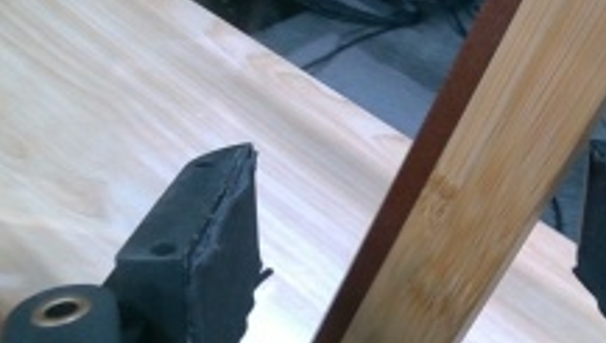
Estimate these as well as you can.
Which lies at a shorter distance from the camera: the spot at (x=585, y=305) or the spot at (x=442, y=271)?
the spot at (x=442, y=271)
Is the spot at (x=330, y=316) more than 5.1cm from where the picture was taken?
yes
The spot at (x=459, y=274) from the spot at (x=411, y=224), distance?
about 1.2cm
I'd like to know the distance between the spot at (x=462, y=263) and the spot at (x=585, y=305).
about 27.5cm
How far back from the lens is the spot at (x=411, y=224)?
about 10.7cm
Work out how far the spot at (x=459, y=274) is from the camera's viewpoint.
about 10.4cm
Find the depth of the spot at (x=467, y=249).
about 10.3cm
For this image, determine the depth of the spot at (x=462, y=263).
about 10.4cm
